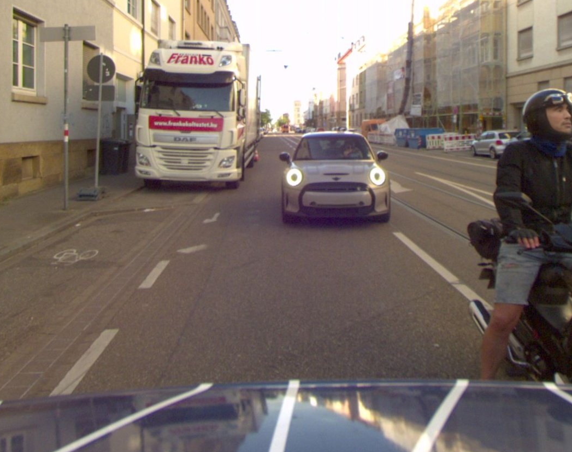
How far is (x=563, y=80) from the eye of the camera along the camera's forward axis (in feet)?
78.7

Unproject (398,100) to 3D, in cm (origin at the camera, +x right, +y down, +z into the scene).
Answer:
(1162, -1288, 4926)

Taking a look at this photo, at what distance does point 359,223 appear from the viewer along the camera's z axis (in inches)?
288

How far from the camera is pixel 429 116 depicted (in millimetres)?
39807

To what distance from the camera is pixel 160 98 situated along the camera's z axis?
37.1 feet

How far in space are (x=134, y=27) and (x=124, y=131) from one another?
13.0 feet

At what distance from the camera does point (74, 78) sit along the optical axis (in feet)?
41.7

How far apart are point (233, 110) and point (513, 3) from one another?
2515 cm

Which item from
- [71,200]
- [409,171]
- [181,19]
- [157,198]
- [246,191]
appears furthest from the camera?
[181,19]

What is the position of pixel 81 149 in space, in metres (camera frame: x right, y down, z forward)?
(-5.54, -2.12, 13.46)

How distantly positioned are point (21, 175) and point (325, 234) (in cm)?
702

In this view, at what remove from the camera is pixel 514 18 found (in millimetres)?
28283

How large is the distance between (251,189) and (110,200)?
3.81 meters

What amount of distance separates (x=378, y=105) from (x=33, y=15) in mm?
52403

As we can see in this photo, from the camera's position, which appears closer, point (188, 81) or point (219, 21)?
point (188, 81)

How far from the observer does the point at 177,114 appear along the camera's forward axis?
1121cm

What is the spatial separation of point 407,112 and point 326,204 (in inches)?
1942

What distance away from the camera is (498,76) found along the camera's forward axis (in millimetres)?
30271

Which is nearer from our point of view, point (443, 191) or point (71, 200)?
point (71, 200)

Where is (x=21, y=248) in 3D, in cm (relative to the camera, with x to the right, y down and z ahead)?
(-347, 26, 678)

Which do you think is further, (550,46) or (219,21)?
(219,21)

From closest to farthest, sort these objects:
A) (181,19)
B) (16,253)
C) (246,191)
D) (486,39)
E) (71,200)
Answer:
1. (16,253)
2. (71,200)
3. (246,191)
4. (181,19)
5. (486,39)

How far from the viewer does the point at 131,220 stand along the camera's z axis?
918 cm
